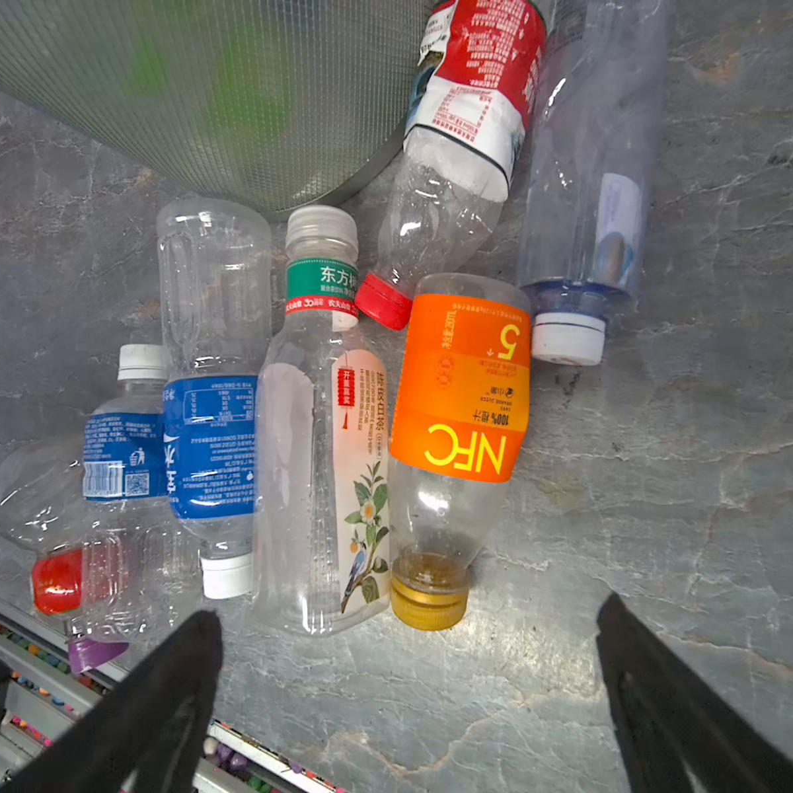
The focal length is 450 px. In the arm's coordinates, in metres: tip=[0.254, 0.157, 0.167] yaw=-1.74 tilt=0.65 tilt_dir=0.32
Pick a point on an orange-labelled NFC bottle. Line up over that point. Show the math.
Orange-labelled NFC bottle: pixel (460, 384)
Spot straight below the gripper: (493, 521)
Error right in the image ≈ -0.009 m
Error up in the image ≈ 0.059 m
Image right, in the arm's axes = (cos(yaw), sin(yaw)) = (cos(-1.74), sin(-1.74)) = (-0.168, -0.986)
Image up, in the arm's axes = (-sin(yaw), cos(yaw)) = (0.986, -0.168)
Move = error right * image right + error up * image up = -0.009 * (-0.168, -0.986) + 0.059 * (0.986, -0.168) = (0.060, -0.001) m
New position = tip + move = (0.254, 0.157) + (0.060, -0.001) = (0.314, 0.156) m
Length of the move = sqrt(0.060^2 + (-0.001)^2) = 0.060 m
Already lined up (within 0.02 m)? 0.060 >= 0.02, so no
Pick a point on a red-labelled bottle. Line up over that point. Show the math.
Red-labelled bottle: pixel (469, 90)
Spot straight below the gripper: (493, 521)
Error right in the image ≈ -0.003 m
Error up in the image ≈ 0.186 m
Image right, in the arm's axes = (cos(yaw), sin(yaw)) = (cos(-1.74), sin(-1.74)) = (-0.168, -0.986)
Image up, in the arm's axes = (-sin(yaw), cos(yaw)) = (0.986, -0.168)
Move = error right * image right + error up * image up = -0.003 * (-0.168, -0.986) + 0.186 * (0.986, -0.168) = (0.184, -0.028) m
New position = tip + move = (0.254, 0.157) + (0.184, -0.028) = (0.438, 0.129) m
Length of the move = sqrt(0.184^2 + (-0.028)^2) = 0.186 m
Already lined up (within 0.02 m)? 0.186 >= 0.02, so no
